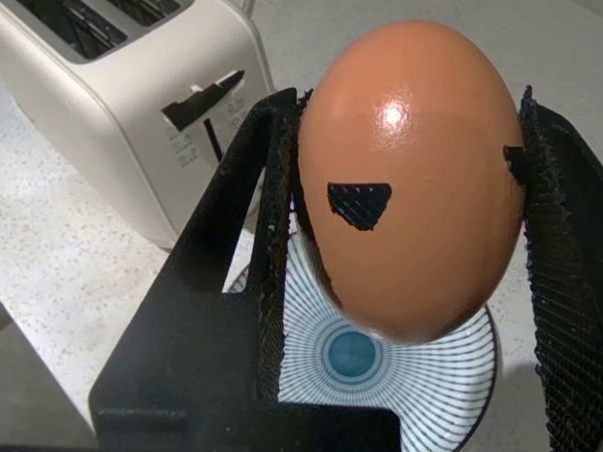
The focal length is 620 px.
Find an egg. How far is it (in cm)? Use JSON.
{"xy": [408, 125], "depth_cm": 9.5}
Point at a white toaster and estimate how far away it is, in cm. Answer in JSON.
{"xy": [126, 53], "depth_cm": 37.4}
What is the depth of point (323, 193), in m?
0.101
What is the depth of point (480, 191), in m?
0.097
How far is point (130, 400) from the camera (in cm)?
6.5
